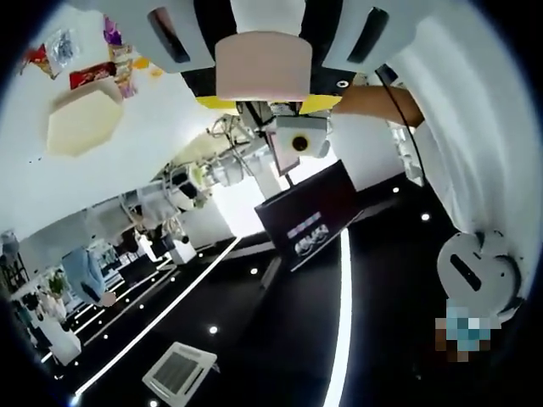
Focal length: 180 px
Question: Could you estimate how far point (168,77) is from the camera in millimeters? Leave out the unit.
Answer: 294

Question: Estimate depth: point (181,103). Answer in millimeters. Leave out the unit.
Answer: 434

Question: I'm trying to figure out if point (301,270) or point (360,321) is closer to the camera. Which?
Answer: point (360,321)

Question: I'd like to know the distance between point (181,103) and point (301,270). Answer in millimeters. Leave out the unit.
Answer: 3375

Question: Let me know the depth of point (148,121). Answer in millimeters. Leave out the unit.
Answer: 416

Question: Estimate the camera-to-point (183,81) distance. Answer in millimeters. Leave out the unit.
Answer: 344

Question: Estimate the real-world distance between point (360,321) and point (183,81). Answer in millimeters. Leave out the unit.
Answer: 2450

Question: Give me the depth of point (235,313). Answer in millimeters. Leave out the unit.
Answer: 2662

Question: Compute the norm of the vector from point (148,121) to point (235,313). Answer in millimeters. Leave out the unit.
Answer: 3218

